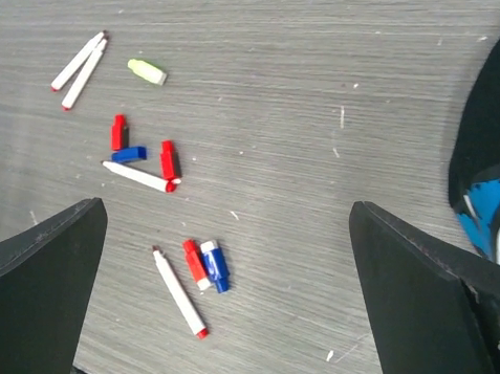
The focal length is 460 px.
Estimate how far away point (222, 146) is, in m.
0.38
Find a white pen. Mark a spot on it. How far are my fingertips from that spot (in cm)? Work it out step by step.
Where the fingertips would meet: at (224, 210), depth: about 14.9 cm
White pen: at (197, 327), depth: about 35.9 cm
Ahead = object depth - fingertip depth = 35.9 - 14.9 = 21.0 cm
Right of the fingertips: about -2.6 cm
Down from the fingertips: about 11.8 cm
Straight-line distance = sqrt(ahead^2 + right^2 + down^2) = sqrt(21.0^2 + (-2.6)^2 + 11.8^2) = 24.2 cm
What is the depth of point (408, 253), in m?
0.10
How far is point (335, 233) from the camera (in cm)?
32.6
